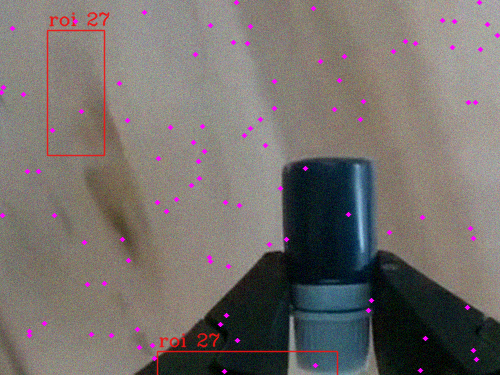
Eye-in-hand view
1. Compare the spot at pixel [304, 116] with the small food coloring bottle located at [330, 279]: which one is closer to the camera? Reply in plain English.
Weighing the spot at pixel [304, 116] against the small food coloring bottle located at [330, 279] for camera distance, the nearer is the small food coloring bottle located at [330, 279].
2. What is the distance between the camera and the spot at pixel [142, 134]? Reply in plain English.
Looking through the camera, the spot at pixel [142, 134] is about 5.8 inches away.
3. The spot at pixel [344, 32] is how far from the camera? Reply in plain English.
The depth of the spot at pixel [344, 32] is 6.1 inches.
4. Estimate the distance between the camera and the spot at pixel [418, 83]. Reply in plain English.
The camera is separated from the spot at pixel [418, 83] by 6.3 inches.
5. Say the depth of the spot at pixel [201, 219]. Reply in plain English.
Judging by eye, the spot at pixel [201, 219] is 5.9 inches from the camera.
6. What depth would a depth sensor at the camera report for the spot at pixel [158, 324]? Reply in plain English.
Measured from the camera, the spot at pixel [158, 324] is 5.9 inches away.
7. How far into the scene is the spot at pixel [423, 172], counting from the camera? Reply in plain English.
In this image, the depth of the spot at pixel [423, 172] is roughly 6.4 inches.
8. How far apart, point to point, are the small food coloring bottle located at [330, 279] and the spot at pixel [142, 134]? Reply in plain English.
The small food coloring bottle located at [330, 279] and the spot at pixel [142, 134] are 2.9 inches apart.
